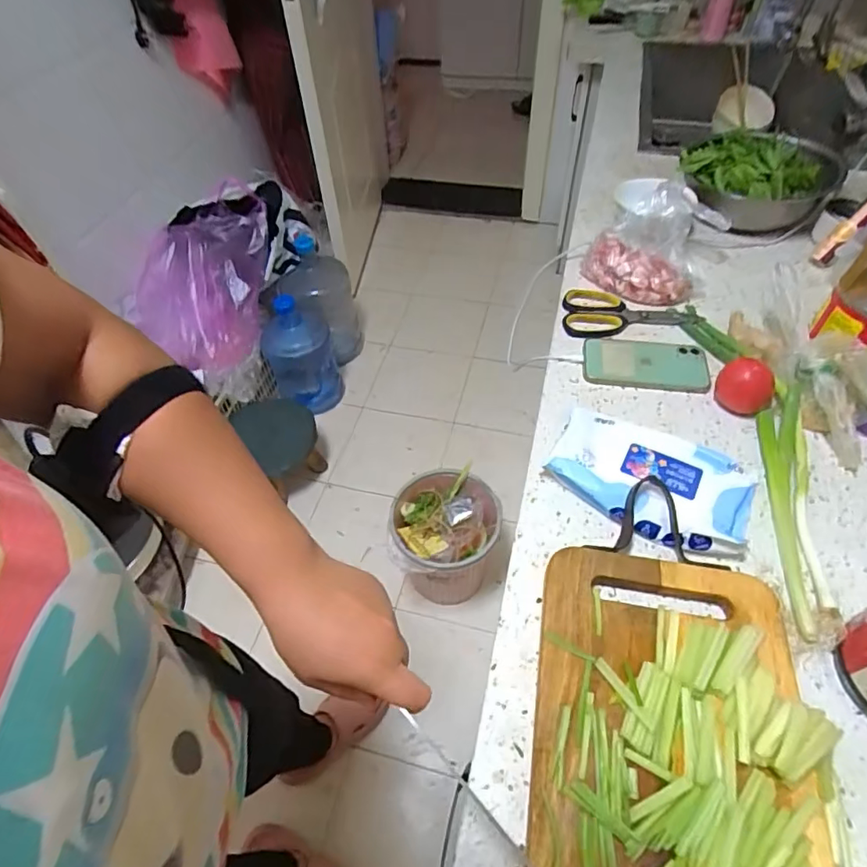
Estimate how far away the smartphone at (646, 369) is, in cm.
66.8
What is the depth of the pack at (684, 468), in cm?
54.7
